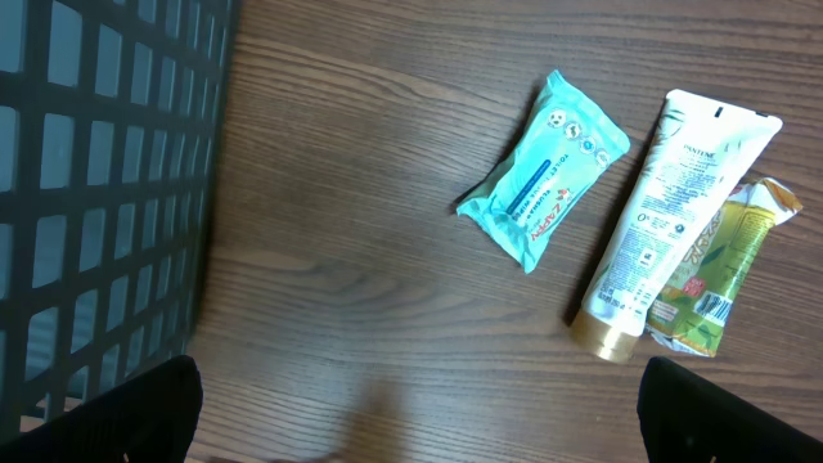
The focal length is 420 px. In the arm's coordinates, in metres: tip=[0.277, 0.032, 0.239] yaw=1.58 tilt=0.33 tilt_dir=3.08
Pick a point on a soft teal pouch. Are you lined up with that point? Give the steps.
Soft teal pouch: at (543, 170)
Going straight down, the gripper lands at: (404, 235)
Gap right in the picture ~ 0.100 m
Gap up in the picture ~ 0.053 m
Picture right, in the arm's axes = (cos(yaw), sin(yaw)) = (cos(1.58), sin(1.58)) = (-0.009, 1.000)
Picture up, in the arm's axes = (-sin(yaw), cos(yaw)) = (-1.000, -0.009)
Move = gap right * picture right + gap up * picture up = 0.100 * (-0.009, 1.000) + 0.053 * (-1.000, -0.009) = (-0.054, 0.100) m
Target = tip + move = (0.277, 0.032) + (-0.054, 0.100) = (0.223, 0.132) m
Distance to move = sqrt((-0.054)**2 + 0.100**2) = 0.114 m
Lined up (within 0.02 m)? 0.114 >= 0.02, so no
